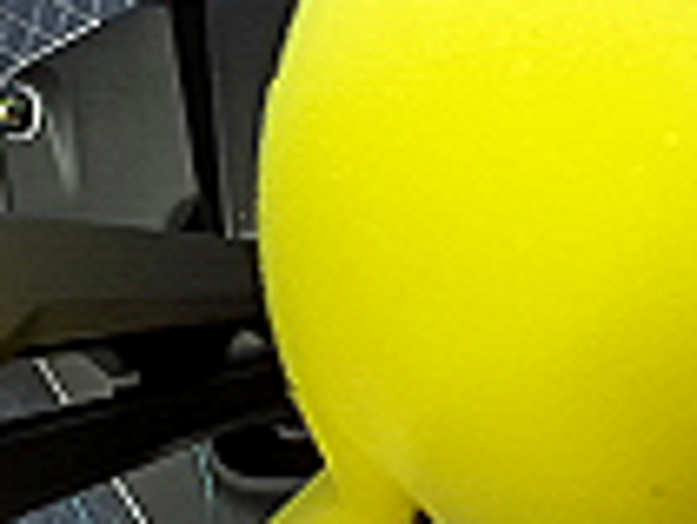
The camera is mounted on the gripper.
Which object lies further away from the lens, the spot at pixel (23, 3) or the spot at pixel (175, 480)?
spot at pixel (23, 3)
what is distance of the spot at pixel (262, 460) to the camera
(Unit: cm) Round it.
44
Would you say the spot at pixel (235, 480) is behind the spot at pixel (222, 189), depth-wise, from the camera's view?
nope
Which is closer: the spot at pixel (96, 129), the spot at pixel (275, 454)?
spot at pixel (275, 454)
